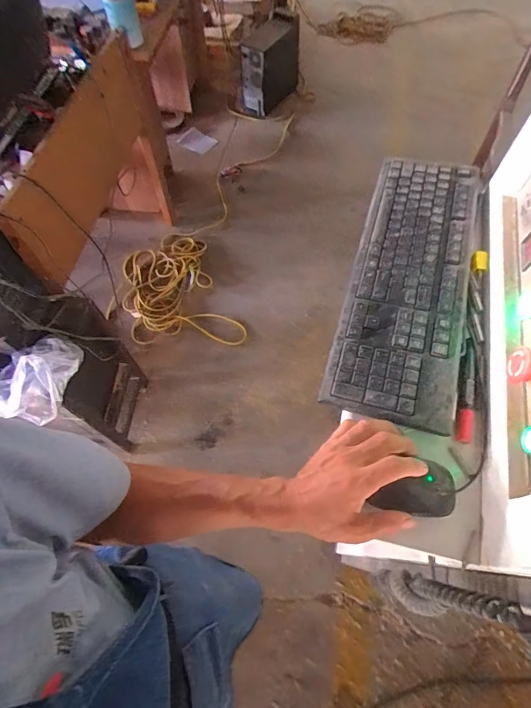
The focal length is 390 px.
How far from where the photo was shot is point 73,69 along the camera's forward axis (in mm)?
1379

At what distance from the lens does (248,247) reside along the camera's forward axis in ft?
6.552

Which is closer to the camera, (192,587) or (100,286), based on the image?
(192,587)

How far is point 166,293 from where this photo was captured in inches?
72.23

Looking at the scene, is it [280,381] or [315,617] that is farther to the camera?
[280,381]

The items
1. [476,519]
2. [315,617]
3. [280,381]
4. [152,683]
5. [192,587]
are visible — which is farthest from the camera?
[280,381]

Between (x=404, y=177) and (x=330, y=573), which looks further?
(x=330, y=573)

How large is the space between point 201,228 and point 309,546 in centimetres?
157.4

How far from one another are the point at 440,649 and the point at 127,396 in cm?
131.5

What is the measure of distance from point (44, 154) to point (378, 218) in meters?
1.142

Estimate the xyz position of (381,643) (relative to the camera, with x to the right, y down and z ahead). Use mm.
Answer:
(365, 907, 1226)

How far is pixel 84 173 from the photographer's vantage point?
4.467ft

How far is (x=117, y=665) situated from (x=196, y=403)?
136.9 centimetres

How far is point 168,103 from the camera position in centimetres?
241.3

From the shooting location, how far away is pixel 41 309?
0.923m

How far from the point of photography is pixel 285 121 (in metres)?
2.413

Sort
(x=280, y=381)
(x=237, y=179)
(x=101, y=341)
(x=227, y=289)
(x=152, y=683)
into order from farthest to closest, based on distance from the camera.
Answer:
(x=237, y=179)
(x=227, y=289)
(x=280, y=381)
(x=101, y=341)
(x=152, y=683)

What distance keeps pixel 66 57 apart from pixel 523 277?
5.296 feet

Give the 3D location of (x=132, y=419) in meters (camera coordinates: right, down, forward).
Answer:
(-0.522, 0.258, 1.534)

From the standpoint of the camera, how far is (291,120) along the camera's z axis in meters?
2.458

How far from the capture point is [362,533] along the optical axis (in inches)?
15.17

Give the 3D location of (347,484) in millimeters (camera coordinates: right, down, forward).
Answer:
(81, 129, 385)

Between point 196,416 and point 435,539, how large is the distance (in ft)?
4.094
